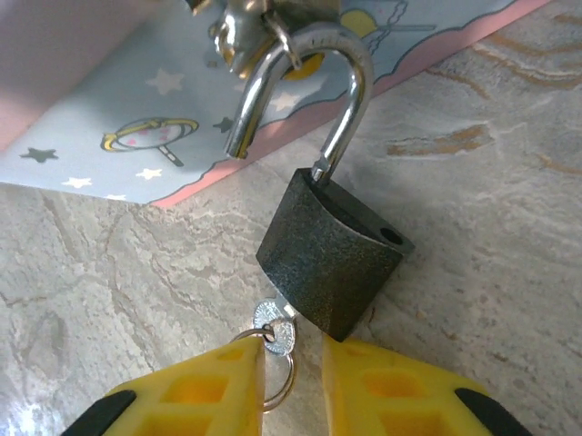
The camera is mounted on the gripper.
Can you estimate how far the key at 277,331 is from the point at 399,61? 78 mm.
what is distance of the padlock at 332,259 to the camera 73 mm.
